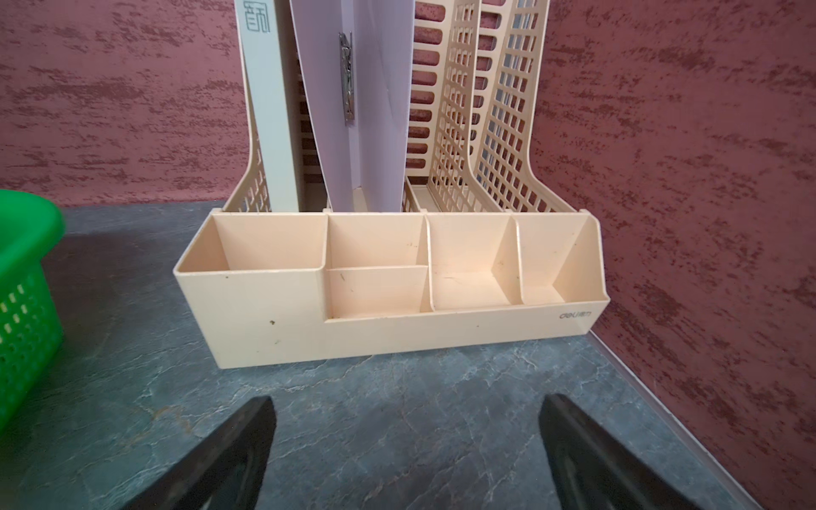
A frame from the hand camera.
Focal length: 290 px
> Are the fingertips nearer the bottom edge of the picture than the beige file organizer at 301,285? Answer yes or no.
Yes
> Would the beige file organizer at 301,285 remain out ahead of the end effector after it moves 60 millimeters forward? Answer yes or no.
Yes
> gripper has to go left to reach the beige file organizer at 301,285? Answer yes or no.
Yes
